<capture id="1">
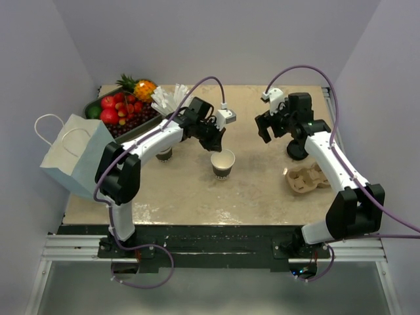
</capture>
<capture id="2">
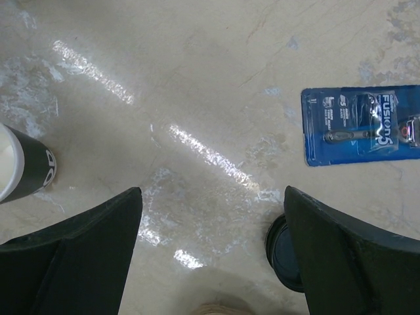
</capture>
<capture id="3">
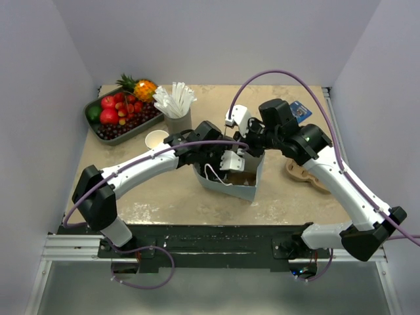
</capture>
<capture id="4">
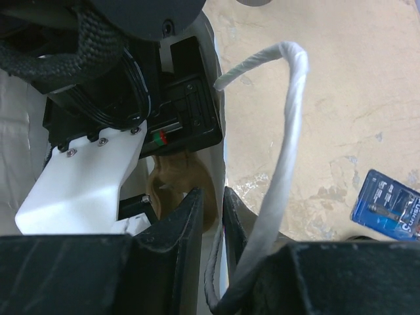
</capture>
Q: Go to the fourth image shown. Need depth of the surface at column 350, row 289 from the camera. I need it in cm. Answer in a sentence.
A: Seen from the camera, the surface at column 350, row 289 lies at a depth of 3.0 cm.
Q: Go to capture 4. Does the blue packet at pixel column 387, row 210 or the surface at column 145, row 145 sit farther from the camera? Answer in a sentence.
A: Out of the blue packet at pixel column 387, row 210 and the surface at column 145, row 145, the one further from the camera is the blue packet at pixel column 387, row 210.
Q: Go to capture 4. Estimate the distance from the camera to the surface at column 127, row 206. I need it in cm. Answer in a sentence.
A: The z-distance from the camera to the surface at column 127, row 206 is 12.5 cm.
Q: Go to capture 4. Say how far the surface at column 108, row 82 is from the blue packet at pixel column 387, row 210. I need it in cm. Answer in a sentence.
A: The surface at column 108, row 82 and the blue packet at pixel column 387, row 210 are 53.2 cm apart.
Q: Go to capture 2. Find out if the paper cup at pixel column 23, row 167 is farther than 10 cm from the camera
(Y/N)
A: Y.
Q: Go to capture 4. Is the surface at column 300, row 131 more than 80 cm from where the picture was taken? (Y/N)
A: N.
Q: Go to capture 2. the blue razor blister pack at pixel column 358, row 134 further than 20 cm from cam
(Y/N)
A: Y.
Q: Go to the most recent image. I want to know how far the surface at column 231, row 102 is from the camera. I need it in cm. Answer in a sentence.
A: The image puts the surface at column 231, row 102 at a depth of 42.6 cm.
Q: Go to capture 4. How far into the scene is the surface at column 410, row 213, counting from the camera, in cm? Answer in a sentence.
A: The surface at column 410, row 213 lies at roughly 49.1 cm from the camera.
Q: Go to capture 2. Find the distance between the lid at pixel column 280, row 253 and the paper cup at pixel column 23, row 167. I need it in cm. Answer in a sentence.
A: The paper cup at pixel column 23, row 167 lies at a distance from the lid at pixel column 280, row 253 of about 27.2 cm.
